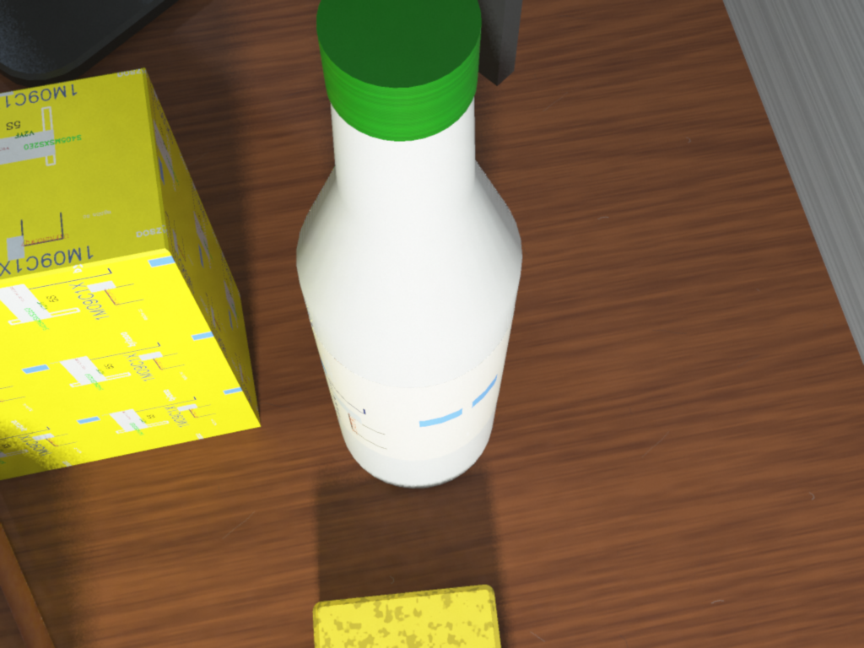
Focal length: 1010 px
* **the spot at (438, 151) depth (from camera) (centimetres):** 20.1
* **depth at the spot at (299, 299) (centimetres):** 41.6
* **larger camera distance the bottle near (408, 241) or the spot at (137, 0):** spot at (137, 0)
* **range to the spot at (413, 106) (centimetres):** 18.4
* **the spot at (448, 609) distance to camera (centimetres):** 34.3
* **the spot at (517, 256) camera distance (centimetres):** 26.5
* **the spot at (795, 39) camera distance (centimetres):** 41.2
